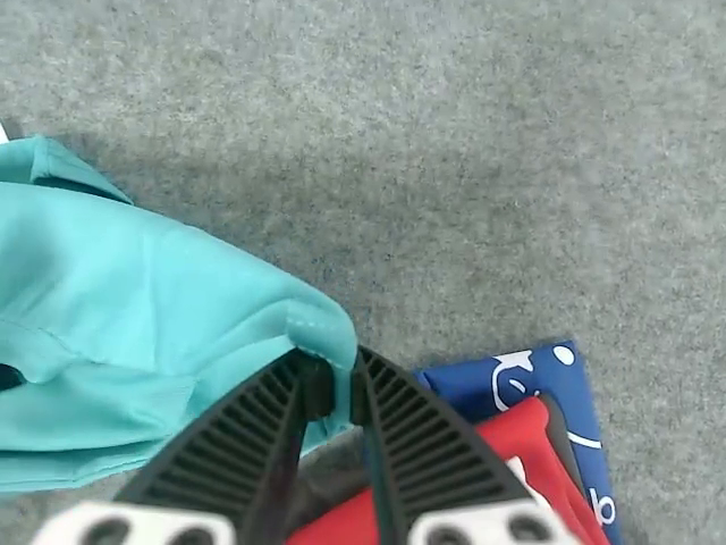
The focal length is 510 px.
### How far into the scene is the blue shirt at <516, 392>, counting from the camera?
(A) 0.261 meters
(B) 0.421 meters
A

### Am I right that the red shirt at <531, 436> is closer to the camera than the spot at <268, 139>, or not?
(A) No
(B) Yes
B

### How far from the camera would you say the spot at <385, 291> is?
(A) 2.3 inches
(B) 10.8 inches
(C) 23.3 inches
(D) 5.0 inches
B

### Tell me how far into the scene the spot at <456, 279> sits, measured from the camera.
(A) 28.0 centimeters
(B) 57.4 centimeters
A

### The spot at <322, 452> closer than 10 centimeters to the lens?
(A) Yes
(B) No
B

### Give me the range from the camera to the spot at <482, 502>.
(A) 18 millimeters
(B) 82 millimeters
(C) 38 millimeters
B

